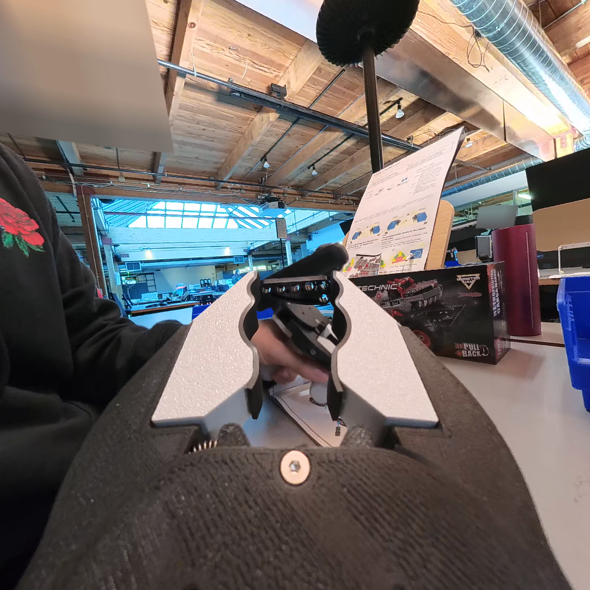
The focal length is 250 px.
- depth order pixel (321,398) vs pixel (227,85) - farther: Pixel (227,85).
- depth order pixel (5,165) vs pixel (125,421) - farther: Pixel (5,165).
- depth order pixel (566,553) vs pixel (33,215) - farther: Pixel (33,215).
